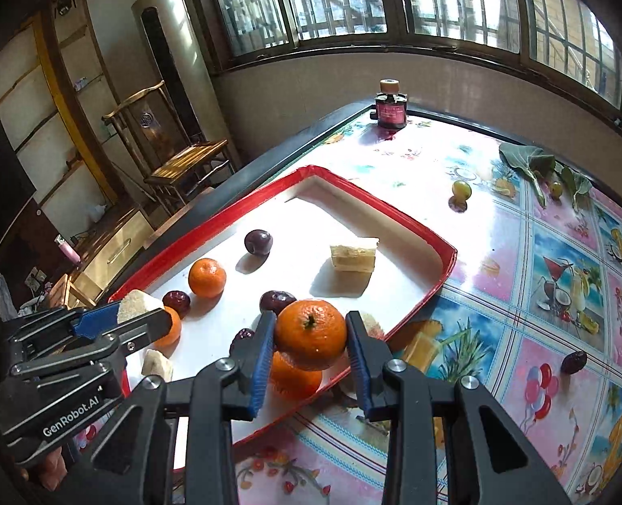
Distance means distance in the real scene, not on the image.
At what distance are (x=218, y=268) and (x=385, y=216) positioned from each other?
158 millimetres

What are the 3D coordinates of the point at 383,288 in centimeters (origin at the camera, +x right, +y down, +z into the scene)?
(5.8, 2.8, 19.1)

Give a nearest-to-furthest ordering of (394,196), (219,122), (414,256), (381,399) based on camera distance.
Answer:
(381,399) < (414,256) < (394,196) < (219,122)

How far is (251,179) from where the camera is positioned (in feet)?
1.08

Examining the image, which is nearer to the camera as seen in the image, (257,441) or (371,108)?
(257,441)

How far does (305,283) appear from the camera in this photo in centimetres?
20.7

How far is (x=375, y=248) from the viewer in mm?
183

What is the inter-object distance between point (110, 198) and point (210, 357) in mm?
1885

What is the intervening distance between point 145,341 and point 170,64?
5.661 feet

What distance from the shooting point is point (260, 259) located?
235mm

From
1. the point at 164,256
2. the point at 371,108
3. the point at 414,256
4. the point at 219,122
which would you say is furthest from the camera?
the point at 219,122

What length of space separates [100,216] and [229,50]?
156.1 cm

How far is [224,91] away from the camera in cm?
143.2

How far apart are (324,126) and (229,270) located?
1.076 ft

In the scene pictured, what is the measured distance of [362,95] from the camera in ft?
3.37

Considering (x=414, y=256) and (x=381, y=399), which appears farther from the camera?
(x=414, y=256)

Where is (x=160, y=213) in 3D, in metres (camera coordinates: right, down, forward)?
(-1.037, -0.273, 1.482)

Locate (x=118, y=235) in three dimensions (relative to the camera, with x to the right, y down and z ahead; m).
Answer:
(-1.194, -0.114, 1.197)

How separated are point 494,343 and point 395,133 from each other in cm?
35.4

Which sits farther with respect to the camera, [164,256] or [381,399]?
[164,256]

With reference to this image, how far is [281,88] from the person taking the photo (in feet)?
4.03

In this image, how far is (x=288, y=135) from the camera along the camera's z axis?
4.895 ft

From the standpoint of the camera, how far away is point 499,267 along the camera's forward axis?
0.589 ft
